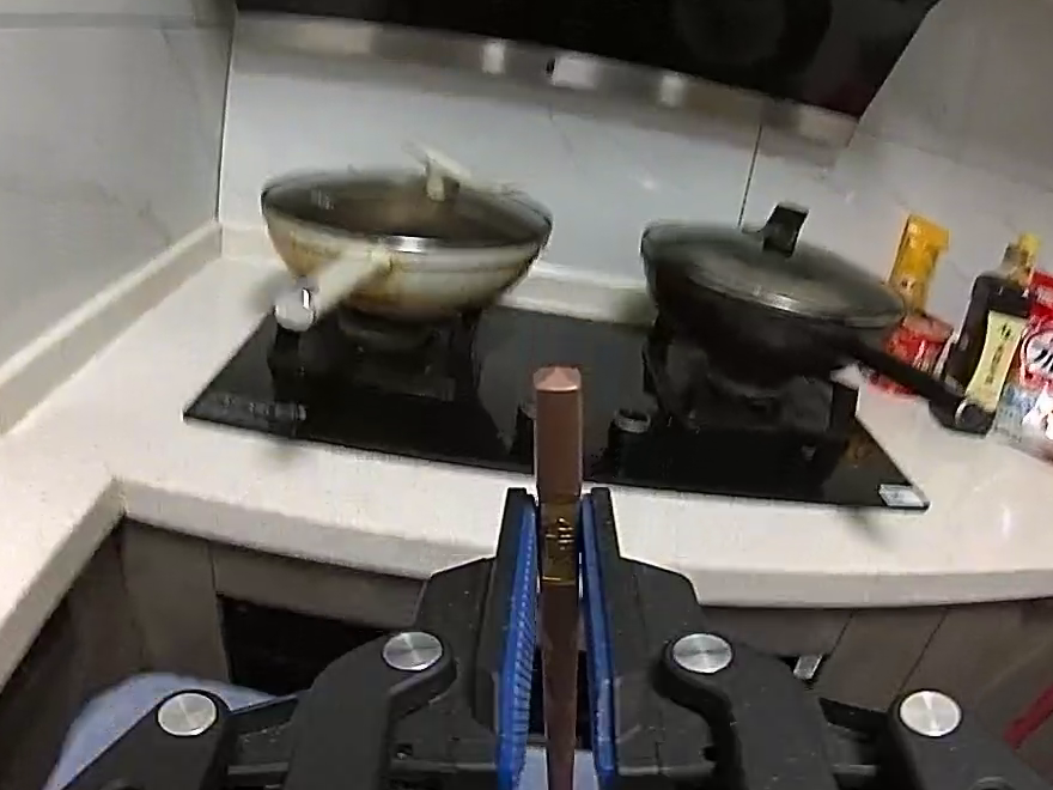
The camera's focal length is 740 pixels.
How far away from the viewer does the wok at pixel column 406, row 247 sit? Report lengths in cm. 66.4
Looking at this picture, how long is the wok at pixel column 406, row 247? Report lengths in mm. 294
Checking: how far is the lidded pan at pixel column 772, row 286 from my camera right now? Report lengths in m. 0.720
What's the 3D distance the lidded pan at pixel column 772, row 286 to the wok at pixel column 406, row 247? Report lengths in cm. 36.2
